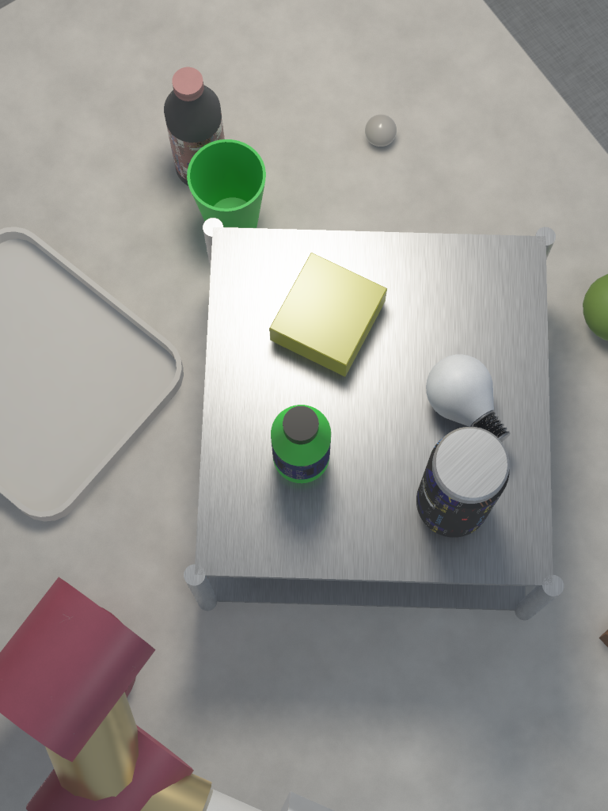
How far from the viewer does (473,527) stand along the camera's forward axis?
1169 millimetres

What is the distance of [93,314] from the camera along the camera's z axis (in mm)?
1438

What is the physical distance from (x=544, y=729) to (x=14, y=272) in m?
0.72

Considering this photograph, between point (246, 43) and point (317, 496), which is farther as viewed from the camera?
point (246, 43)

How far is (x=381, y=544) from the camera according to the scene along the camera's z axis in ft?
3.95

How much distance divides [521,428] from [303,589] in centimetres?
28.2

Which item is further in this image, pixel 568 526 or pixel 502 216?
pixel 502 216

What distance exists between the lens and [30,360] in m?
1.42

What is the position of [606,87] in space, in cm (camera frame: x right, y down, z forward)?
(56.1, -59.0, 251.7)

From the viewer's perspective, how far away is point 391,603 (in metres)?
1.35

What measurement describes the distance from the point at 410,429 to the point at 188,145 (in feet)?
1.28

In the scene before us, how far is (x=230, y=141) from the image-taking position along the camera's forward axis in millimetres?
1376

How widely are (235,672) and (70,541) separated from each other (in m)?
0.21

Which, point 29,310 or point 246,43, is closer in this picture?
point 29,310

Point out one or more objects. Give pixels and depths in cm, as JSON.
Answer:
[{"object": "cup", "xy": [228, 183], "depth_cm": 144.8}, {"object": "box", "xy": [328, 314], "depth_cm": 122.8}]

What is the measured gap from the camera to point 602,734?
1319mm

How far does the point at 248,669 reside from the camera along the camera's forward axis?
1.34m

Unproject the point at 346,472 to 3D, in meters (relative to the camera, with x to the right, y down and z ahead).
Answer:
(0.038, 0.060, 1.222)
